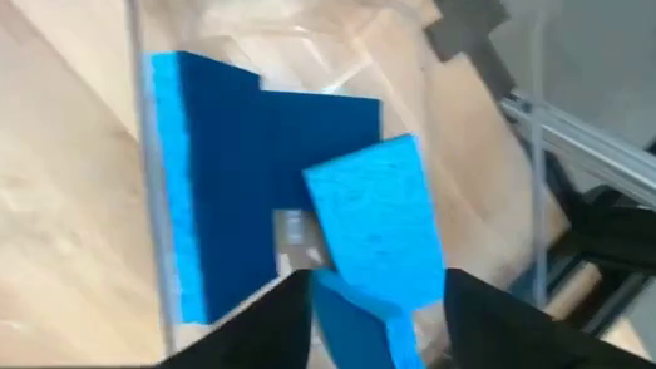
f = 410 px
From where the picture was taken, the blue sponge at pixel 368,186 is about 20.7 cm away.
